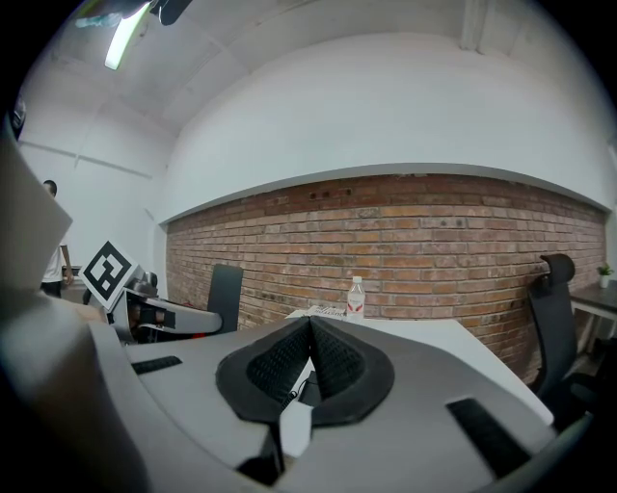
I need the depth offset of point (201, 281) relative to point (232, 229), please. Around 6.2 in
Which one is closer up, point (260, 187) or point (419, 182)? Point (419, 182)
Tell me how far into the scene point (258, 288) sits, measured from the camera. Around 35.0 in
What depth would a depth sensor at the camera report for point (254, 168)? Around 30.5 in
Guess how far point (199, 327) is from the lens. Around 5.4 in
Please compute the straight-line distance between point (232, 229) and point (254, 168). Around 19.0 in
